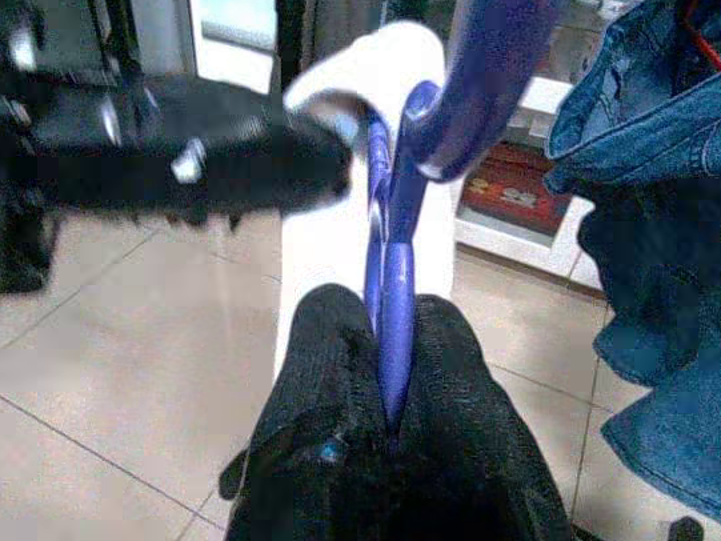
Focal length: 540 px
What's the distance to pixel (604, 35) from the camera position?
45.1 cm
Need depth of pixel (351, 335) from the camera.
7.4 cm
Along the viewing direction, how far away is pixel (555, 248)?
121.0 cm
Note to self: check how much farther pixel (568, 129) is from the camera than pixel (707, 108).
16.7 cm
